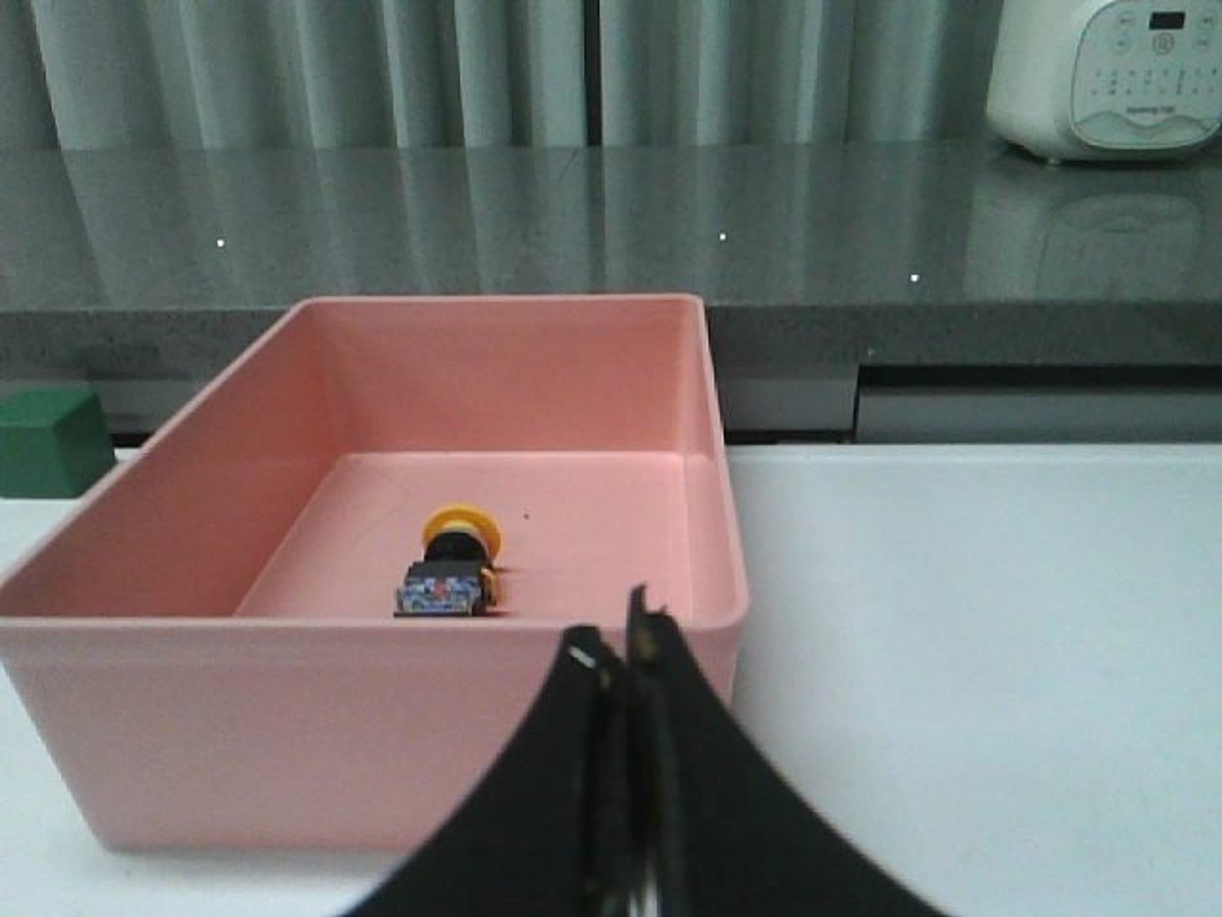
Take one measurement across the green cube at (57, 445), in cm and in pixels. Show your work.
True size ≈ 6.8 cm
Edges: (57, 388), (57, 497)
Size in pixels = 497 − 388 = 109 px
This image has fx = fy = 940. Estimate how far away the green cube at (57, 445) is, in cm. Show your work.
Depth = focal length × true size ÷ size in pixels = 940 × 6.8 ÷ 109 = 58.6 cm
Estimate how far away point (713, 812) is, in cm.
7.4
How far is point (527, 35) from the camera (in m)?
1.117
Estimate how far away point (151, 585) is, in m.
0.383
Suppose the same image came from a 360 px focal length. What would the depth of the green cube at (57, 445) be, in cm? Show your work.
Depth = focal length × true size ÷ size in pixels = 360 × 6.8 ÷ 109 = 22.5 cm
